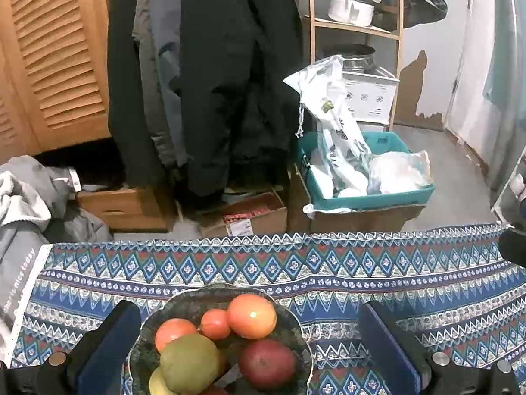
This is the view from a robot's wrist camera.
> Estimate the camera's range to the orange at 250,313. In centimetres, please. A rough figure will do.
32 cm.
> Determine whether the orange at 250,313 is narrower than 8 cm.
Yes.
